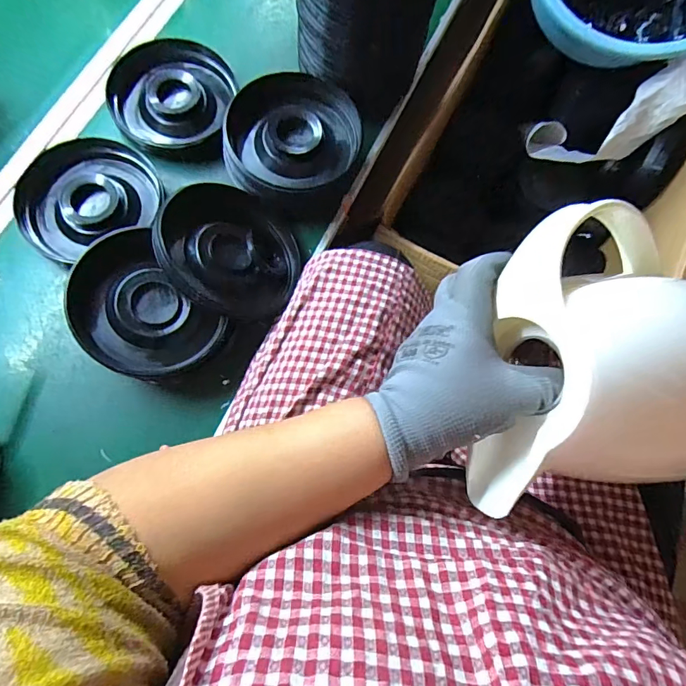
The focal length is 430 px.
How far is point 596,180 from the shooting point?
80.3cm

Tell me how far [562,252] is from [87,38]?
2.466 ft

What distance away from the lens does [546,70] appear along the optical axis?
82.0 cm

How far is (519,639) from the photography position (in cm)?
18.6

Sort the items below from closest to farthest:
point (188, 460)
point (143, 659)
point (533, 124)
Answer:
point (143, 659) → point (188, 460) → point (533, 124)

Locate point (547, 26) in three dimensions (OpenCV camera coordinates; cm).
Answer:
(34.3, -53.3, 72.4)

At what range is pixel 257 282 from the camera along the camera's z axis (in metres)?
0.47

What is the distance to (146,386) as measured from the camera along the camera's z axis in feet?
1.58

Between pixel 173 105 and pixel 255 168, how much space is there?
5.48 inches

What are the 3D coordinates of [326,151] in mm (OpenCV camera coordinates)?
(-20, -231, 520)

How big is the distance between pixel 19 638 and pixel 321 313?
0.32 metres

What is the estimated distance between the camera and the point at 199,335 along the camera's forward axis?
459mm

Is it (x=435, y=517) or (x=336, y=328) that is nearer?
(x=435, y=517)

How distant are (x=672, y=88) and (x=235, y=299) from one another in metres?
0.77

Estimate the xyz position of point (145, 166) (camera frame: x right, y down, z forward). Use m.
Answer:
(-0.240, -0.215, 0.524)

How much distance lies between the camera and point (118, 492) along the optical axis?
0.726ft

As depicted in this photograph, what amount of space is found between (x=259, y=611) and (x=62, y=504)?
11.2 cm

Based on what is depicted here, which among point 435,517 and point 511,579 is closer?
point 511,579

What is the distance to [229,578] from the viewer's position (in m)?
0.22

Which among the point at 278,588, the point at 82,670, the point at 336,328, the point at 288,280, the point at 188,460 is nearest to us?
the point at 82,670

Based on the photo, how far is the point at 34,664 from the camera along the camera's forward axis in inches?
6.25

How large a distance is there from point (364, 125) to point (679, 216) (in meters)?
0.53

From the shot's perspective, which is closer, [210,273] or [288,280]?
[210,273]
